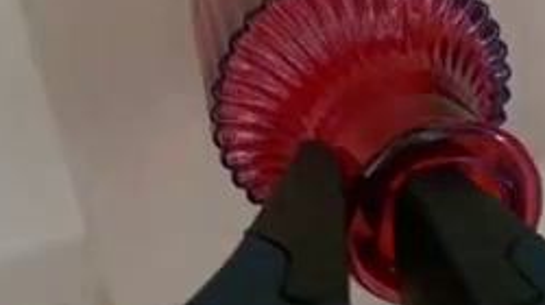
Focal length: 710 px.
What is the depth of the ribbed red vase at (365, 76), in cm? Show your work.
True span ~ 5.2 cm
Edge pixels: (222, 155), (486, 11)
Span in the image = sqrt((486 - 222)**2 + (155 - 11)**2) = 301 px
Depth = focal length * true span / span in the image = 710 * 5.2 / 301 = 12.3 cm
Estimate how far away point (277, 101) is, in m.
0.120
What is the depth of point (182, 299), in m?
0.241
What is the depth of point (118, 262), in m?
0.236
